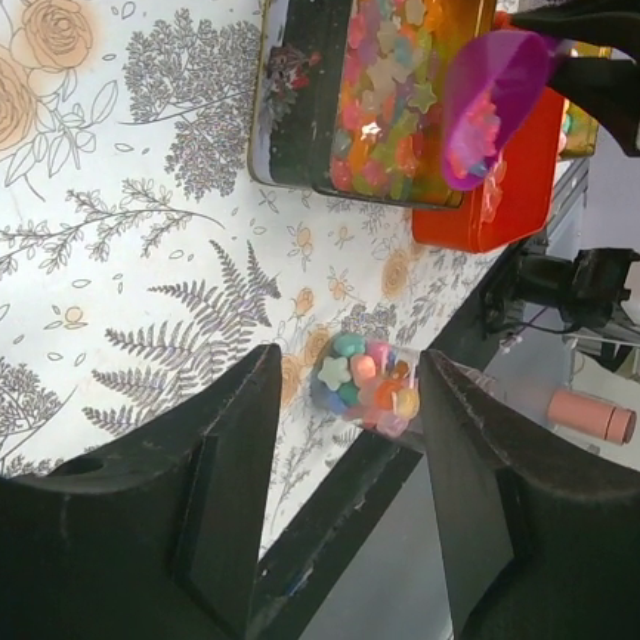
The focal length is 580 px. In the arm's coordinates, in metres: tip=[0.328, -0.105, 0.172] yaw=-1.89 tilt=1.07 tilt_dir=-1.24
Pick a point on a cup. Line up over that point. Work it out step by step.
Cup: at (365, 383)
Where the gripper would land: (34, 266)
Offset right in the picture ~ 0.186 m
Offset up in the picture ~ -0.117 m
Picture right, in the arm's axes = (cos(yaw), sin(yaw)) = (cos(-1.89), sin(-1.89)) = (-0.314, -0.949)
Picture up, in the arm's axes = (-sin(yaw), cos(yaw)) = (0.949, -0.314)
Move = offset right * picture right + offset up * picture up = 0.186 * (-0.314, -0.949) + (-0.117) * (0.949, -0.314) = (-0.169, -0.140) m
Target = tip + move = (0.328, -0.105) + (-0.169, -0.140) = (0.159, -0.245) m
Length of the move = sqrt((-0.169)**2 + (-0.140)**2) = 0.219 m
Lined up to begin with (within 0.02 m)? 0.219 >= 0.02, so no
